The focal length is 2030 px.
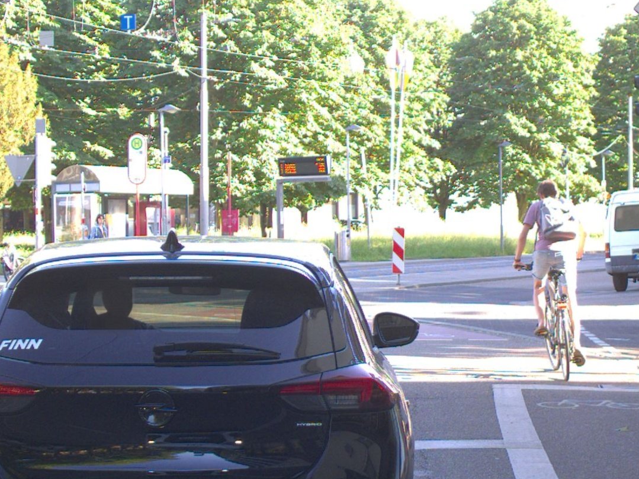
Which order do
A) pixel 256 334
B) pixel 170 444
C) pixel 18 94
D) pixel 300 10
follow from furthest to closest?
pixel 300 10 → pixel 18 94 → pixel 256 334 → pixel 170 444

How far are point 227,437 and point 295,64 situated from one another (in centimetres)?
6886

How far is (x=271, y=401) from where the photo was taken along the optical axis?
640cm

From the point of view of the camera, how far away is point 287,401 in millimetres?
6441

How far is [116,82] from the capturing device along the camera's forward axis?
7768cm

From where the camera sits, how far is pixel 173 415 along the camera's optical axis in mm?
6456

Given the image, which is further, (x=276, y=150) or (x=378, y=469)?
(x=276, y=150)

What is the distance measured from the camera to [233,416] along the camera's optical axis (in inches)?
258

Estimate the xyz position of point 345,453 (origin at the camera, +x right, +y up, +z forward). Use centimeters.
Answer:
(8, -68, 648)

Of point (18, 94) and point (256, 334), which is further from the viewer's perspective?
point (18, 94)

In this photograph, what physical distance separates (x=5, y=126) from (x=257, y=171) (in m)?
15.4

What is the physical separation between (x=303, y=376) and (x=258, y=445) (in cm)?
30

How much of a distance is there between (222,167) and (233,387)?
194 feet

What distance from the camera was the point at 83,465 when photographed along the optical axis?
254 inches

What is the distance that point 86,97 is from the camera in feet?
256

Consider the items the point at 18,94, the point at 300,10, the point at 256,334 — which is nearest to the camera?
the point at 256,334

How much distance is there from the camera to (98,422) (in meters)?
6.52

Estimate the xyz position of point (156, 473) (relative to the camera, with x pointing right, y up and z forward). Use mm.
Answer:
(-515, -733, 6389)

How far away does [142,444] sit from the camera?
643cm

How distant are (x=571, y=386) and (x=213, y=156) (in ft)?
190

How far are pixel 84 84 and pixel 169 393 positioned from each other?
70.3 m

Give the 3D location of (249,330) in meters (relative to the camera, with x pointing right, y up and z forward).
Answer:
(-0.23, -0.29, 6.60)

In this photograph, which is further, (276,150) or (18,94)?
(276,150)
